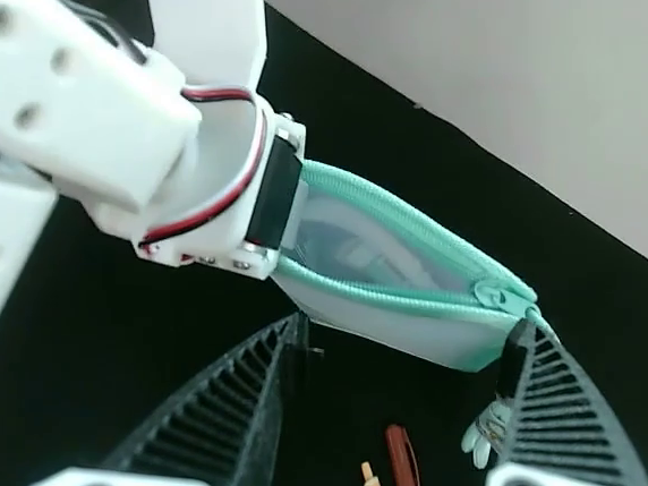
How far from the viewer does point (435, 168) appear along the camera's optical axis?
0.510 m

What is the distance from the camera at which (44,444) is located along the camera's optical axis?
347mm

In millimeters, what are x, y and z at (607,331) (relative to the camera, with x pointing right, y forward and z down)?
(229, 413, 71)

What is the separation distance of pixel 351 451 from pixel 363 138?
0.310 meters

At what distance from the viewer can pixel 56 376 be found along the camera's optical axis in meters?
0.374

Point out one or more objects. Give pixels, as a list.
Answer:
- open pouch (401, 288)

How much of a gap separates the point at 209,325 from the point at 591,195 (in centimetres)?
34.1

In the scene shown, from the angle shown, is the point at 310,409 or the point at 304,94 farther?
the point at 304,94

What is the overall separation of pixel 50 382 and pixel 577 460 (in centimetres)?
37.9

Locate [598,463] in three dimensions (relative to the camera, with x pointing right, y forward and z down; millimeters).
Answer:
(44, 82, 35)

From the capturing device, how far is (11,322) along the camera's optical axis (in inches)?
15.61

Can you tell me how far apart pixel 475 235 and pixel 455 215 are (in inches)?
1.03

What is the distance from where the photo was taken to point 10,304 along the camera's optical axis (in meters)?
0.406

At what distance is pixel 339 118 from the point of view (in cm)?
54.6

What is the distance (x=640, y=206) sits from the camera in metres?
0.418

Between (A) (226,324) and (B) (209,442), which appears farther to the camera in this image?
(A) (226,324)

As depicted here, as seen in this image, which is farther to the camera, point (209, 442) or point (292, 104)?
point (292, 104)

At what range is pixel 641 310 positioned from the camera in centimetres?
42.5
